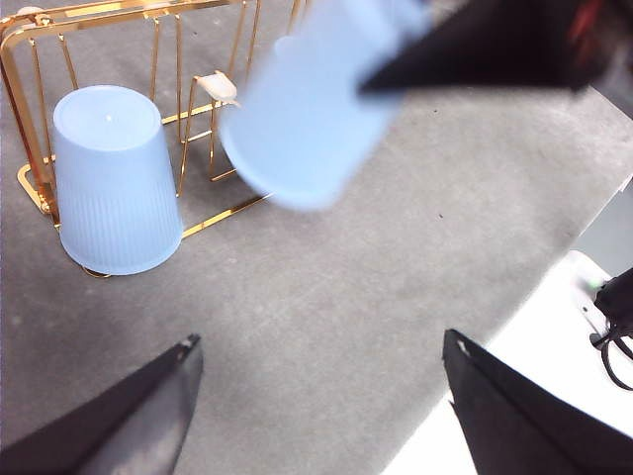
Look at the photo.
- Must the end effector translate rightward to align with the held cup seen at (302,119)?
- No
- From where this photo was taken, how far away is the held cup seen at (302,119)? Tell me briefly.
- It's 8.1 inches away.
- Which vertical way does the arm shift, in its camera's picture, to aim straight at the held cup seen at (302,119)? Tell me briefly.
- Up.
